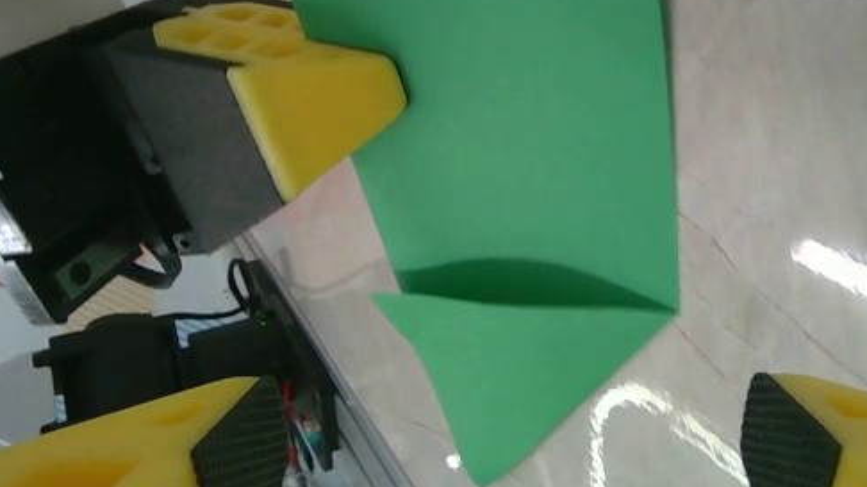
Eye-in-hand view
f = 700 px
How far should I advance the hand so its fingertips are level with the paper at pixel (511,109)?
That'd be 8.3 cm.
